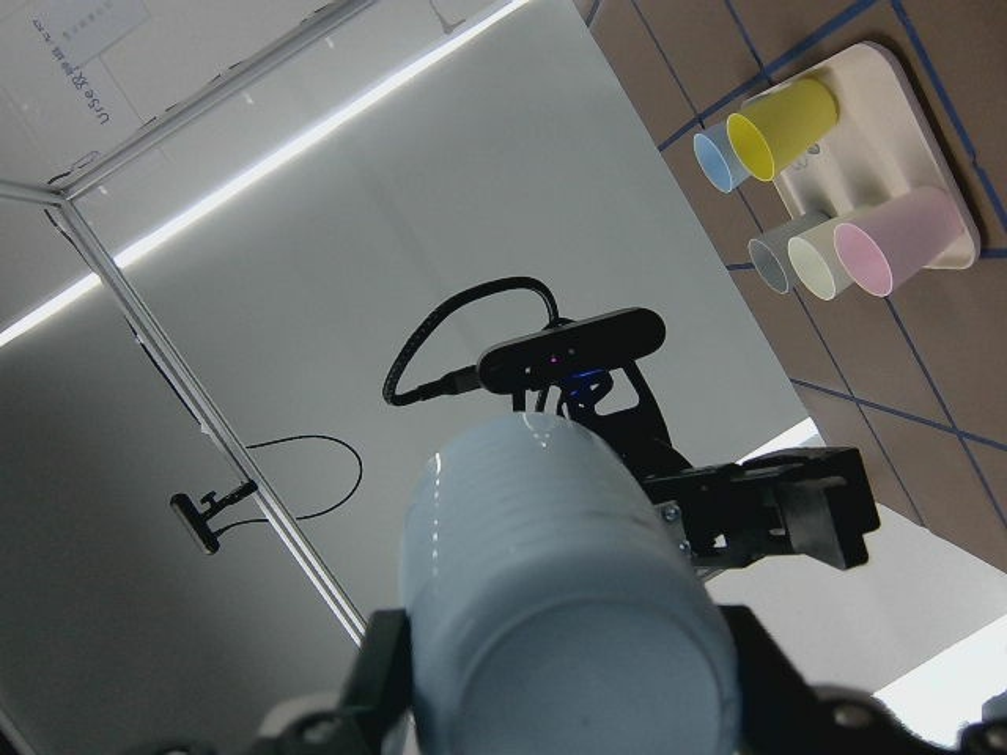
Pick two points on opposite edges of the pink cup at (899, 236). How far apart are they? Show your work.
Actual size: about 6.6 cm
Edges: (883, 203), (916, 271)
Size in the image = sqrt((916 - 883)^2 + (271 - 203)^2) = 76 px
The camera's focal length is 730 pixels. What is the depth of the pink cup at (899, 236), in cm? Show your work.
Distance = focal length * actual size / size in the image = 730 * 6.6 / 76 = 63.4 cm
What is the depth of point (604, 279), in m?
2.404
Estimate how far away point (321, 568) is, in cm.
132.3
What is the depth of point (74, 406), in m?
2.280
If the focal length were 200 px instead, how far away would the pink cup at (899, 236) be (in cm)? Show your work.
Distance = focal length * actual size / size in the image = 200 * 6.6 / 76 = 17.4 cm
